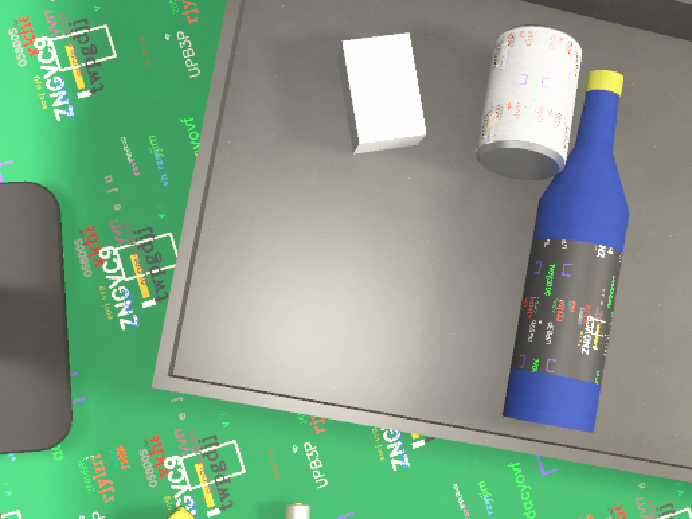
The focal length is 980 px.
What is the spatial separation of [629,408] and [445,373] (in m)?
0.170

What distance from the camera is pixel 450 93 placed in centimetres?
86.4

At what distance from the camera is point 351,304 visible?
0.836 meters

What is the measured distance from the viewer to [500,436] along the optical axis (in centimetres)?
76.7

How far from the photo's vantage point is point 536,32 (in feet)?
2.634

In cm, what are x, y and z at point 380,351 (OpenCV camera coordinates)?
(3.0, 7.9, 83.5)

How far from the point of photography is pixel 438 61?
2.841 feet

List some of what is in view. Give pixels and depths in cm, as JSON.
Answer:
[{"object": "can", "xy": [530, 102], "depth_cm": 78.6}, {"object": "bottle", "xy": [573, 276], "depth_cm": 78.4}]

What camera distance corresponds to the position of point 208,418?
0.815m

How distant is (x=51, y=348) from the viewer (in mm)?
796

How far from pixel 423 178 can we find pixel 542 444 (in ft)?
0.819

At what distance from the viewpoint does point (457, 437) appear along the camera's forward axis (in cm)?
76.3

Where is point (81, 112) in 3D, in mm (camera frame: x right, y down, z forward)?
(-220, -122, 828)
